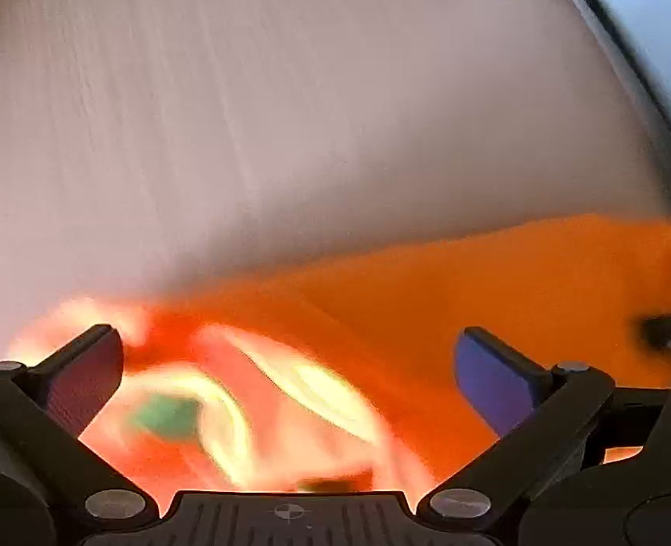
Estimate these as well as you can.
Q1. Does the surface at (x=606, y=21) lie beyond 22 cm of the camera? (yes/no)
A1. Yes.

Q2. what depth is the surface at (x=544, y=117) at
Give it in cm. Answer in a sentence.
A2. The distance between the lens and the surface at (x=544, y=117) is 37.4 cm.

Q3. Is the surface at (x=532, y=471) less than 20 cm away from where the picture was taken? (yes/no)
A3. Yes.

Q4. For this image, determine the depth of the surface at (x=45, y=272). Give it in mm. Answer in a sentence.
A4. The surface at (x=45, y=272) is at a depth of 200 mm.

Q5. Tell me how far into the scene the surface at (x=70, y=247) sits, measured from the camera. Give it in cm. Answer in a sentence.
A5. Seen from the camera, the surface at (x=70, y=247) lies at a depth of 20.8 cm.

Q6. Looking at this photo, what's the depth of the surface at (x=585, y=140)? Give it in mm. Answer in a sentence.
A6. The surface at (x=585, y=140) lies at roughly 387 mm from the camera.

